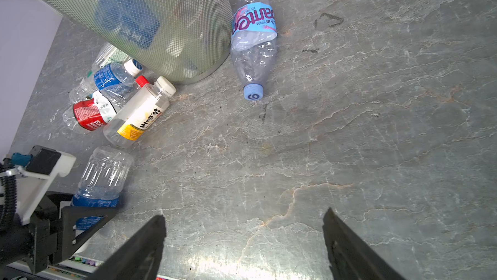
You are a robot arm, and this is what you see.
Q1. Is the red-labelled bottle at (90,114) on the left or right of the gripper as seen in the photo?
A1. Should be left.

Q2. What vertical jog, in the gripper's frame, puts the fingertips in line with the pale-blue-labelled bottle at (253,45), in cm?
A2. Move 5 cm up.

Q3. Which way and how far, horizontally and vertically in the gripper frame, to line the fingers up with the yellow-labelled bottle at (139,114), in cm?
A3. Move the gripper 20 cm to the left and 6 cm down.

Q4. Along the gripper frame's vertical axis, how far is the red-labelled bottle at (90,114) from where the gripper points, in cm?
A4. The up/down move of the end effector in its own frame that lines it up with the red-labelled bottle at (90,114) is 7 cm down.

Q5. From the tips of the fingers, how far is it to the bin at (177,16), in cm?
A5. About 26 cm straight-line.

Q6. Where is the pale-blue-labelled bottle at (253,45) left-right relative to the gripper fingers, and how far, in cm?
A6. Around 2 cm to the right.

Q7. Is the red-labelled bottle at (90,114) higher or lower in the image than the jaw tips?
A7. The red-labelled bottle at (90,114) is higher in the image.

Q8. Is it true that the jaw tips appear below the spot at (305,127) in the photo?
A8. Yes.

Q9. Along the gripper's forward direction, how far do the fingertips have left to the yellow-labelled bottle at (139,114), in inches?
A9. 10 in more.

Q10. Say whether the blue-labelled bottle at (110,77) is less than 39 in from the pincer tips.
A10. yes

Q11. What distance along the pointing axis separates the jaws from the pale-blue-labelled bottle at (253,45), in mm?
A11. 282 mm or so.

